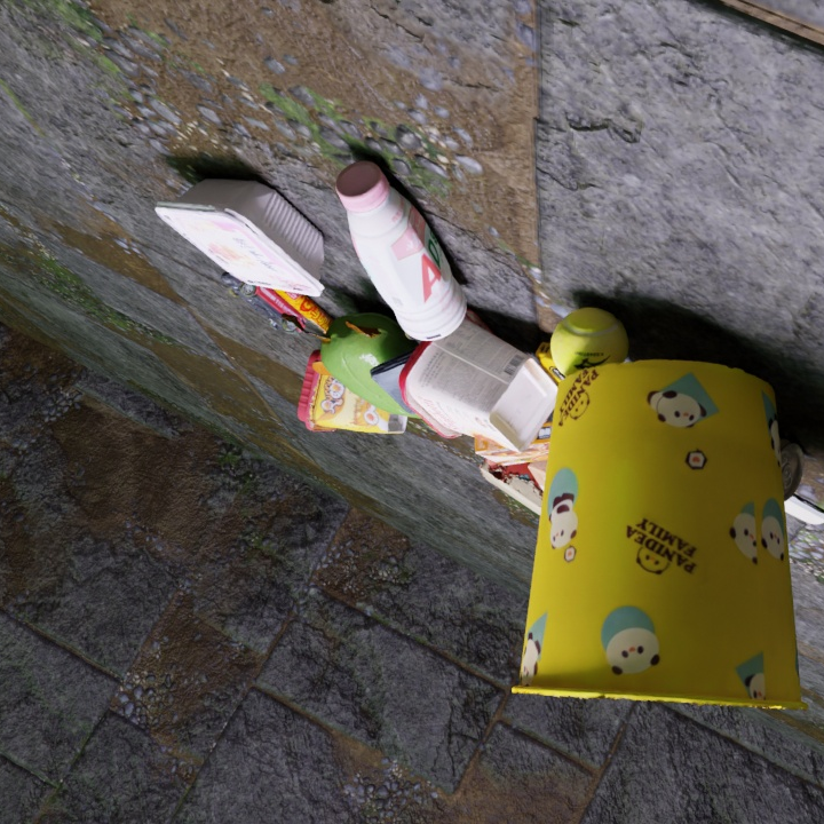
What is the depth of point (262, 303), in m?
1.30
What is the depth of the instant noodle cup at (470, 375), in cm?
104.5
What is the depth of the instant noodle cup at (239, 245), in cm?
108.3
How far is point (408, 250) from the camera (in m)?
0.89
